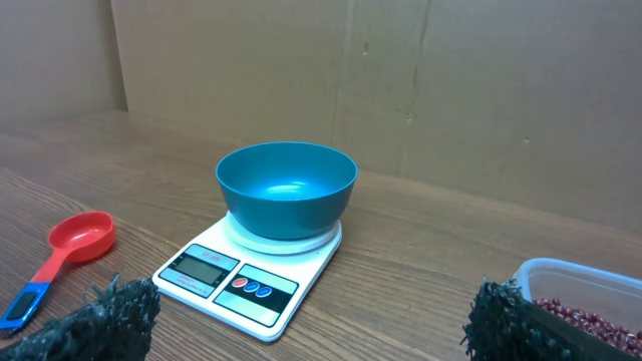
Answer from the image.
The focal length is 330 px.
The distance from the fingertips to the display is eleven inches.
The axial distance from the jaws to the round blue bowl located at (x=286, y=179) is fourteen inches.
Counting only the direction the gripper points, the scale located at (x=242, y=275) is ahead of the jaw tips by eight inches.
